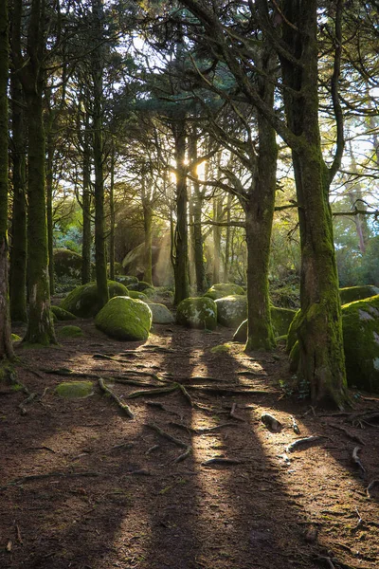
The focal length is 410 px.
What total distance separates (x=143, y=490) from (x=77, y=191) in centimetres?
1319

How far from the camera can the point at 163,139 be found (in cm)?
1526

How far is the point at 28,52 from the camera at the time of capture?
7863mm

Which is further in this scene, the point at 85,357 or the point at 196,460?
the point at 85,357

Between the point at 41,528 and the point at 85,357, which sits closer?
the point at 41,528

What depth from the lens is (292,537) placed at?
2520 mm

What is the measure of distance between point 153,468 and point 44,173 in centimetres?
666

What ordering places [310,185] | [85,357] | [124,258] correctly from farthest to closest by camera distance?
[124,258]
[85,357]
[310,185]

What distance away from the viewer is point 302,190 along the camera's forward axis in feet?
18.9

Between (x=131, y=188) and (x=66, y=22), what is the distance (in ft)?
39.8

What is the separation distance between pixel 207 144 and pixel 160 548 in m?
15.1

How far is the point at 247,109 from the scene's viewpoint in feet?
39.9

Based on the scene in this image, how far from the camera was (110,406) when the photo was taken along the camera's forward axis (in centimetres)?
517

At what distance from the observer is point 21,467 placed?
329 cm

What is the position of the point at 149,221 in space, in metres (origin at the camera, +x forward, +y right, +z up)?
(22.75, -2.25, 3.52)

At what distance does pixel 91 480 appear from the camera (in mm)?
3145

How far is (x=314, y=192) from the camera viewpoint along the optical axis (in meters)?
5.54

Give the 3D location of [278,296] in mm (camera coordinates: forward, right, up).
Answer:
(20250, 4411, -590)

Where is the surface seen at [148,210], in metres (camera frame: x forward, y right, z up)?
(22.17, -2.25, 4.05)

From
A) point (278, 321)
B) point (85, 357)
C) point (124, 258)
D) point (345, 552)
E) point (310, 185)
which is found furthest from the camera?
point (124, 258)

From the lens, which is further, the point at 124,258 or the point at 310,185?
the point at 124,258

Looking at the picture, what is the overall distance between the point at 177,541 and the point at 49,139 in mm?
13695

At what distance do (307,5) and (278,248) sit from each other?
19.9 meters
